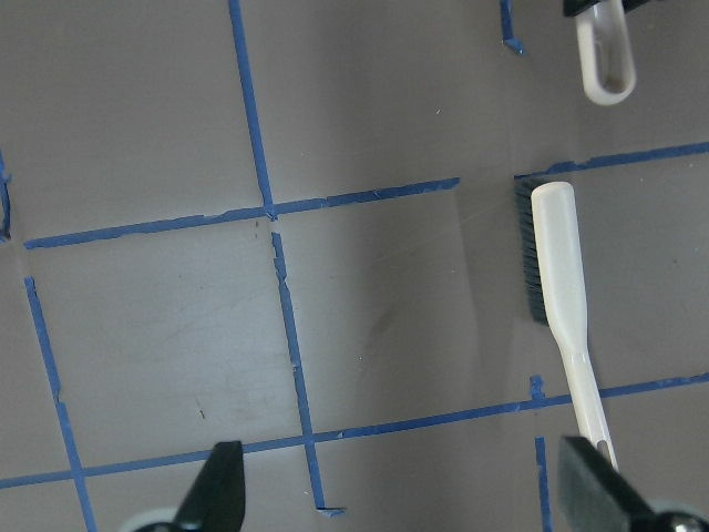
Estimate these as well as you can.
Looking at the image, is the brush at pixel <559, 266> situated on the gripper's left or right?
Right.
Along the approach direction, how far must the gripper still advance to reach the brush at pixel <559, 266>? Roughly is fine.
0.30 meters.
